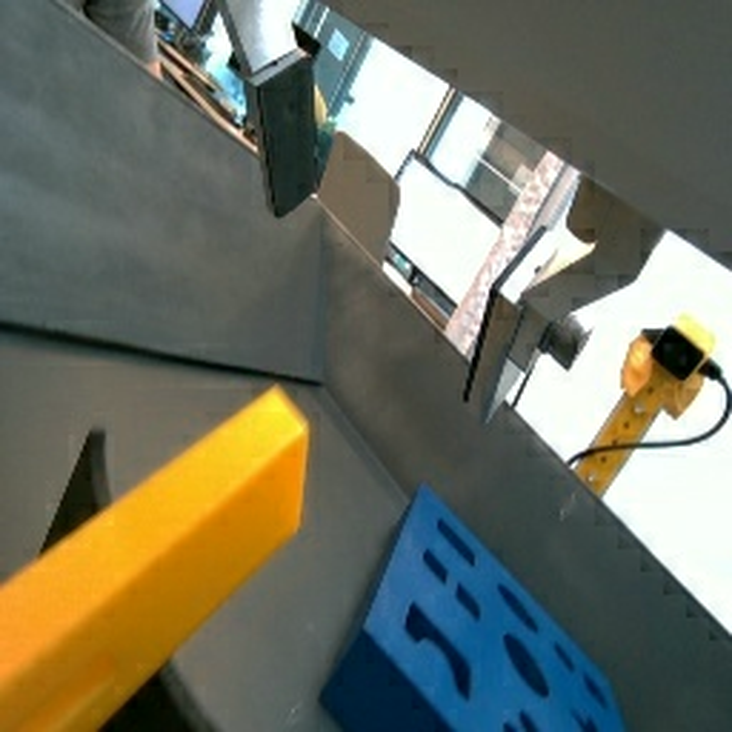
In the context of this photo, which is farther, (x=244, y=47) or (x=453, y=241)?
(x=453, y=241)

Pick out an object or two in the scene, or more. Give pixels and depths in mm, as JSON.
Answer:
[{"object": "yellow stand", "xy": [653, 387], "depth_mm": 515}]

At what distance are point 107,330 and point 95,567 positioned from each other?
0.283 metres

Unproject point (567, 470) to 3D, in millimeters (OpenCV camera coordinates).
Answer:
(239, 89, 505)

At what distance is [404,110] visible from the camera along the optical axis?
4.983m

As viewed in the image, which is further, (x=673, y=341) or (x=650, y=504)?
(x=650, y=504)

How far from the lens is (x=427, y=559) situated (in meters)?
0.376

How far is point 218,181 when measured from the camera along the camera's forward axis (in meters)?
0.492

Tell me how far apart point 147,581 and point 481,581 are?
0.337m

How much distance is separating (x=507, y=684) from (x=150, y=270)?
0.385m

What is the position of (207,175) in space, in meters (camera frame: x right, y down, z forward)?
(-0.161, -0.153, 0.477)

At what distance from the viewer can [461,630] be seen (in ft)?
1.053

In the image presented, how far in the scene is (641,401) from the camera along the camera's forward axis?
51.8 centimetres

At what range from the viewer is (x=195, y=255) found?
1.478 ft

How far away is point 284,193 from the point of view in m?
0.159

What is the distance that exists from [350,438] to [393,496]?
0.078 m

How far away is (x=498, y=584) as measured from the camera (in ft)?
1.385

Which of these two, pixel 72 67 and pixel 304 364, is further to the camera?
pixel 304 364
